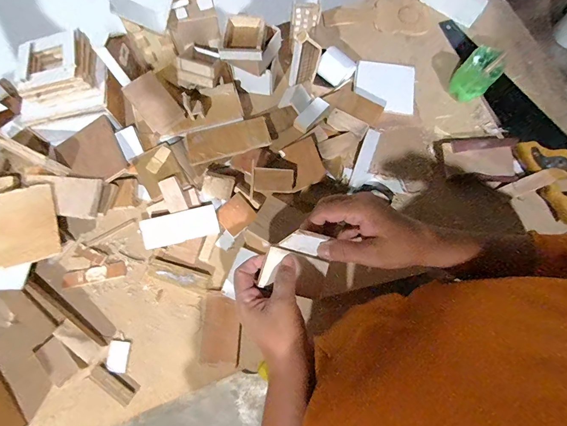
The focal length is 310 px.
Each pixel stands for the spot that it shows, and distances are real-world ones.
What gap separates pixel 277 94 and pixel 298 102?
4.1 centimetres

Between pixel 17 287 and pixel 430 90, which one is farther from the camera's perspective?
pixel 430 90

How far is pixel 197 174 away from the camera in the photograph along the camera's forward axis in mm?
485

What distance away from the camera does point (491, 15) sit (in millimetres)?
572

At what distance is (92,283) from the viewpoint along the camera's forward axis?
0.462 m

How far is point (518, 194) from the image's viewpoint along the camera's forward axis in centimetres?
49.4

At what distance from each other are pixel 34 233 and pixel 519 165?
28.93 inches

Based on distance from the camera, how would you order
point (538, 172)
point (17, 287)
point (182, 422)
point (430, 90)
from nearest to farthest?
point (17, 287) < point (538, 172) < point (430, 90) < point (182, 422)

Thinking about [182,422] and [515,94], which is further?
[182,422]

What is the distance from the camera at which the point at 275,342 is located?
0.315 metres

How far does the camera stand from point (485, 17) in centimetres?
57.1

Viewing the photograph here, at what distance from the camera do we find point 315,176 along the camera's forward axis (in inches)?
18.95

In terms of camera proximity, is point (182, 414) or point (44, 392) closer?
point (44, 392)

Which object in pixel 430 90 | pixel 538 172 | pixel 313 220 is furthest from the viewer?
pixel 430 90

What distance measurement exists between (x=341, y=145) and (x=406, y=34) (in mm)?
279

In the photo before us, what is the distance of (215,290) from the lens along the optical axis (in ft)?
1.507

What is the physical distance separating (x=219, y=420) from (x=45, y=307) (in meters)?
0.988

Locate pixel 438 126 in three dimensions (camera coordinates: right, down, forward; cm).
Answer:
(26.3, -14.7, 52.9)

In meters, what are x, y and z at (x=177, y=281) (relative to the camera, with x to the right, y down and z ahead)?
(-0.152, 0.097, 0.451)

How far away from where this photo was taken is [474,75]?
0.489 m

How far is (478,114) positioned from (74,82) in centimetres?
64.3

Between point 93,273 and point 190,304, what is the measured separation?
0.155 meters

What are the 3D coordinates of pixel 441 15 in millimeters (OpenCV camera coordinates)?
(303, -380, 590)
